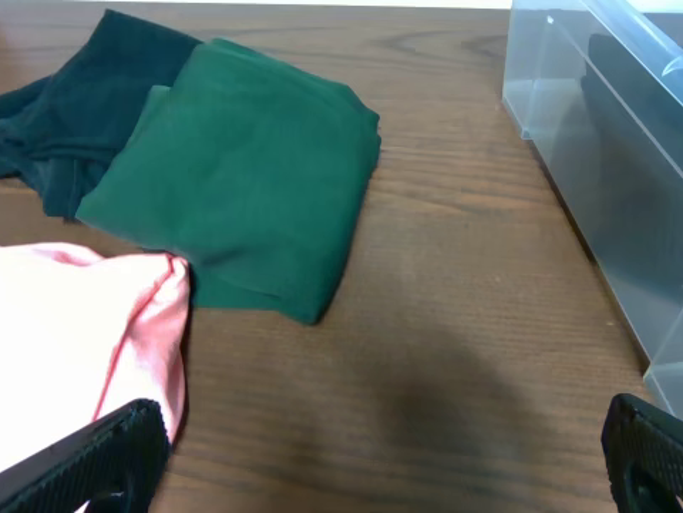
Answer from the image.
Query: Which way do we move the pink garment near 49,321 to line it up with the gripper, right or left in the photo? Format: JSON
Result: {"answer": "right"}
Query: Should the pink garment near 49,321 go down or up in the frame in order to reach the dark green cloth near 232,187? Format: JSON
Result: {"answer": "up"}
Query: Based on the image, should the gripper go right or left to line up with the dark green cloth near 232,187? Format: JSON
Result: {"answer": "left"}
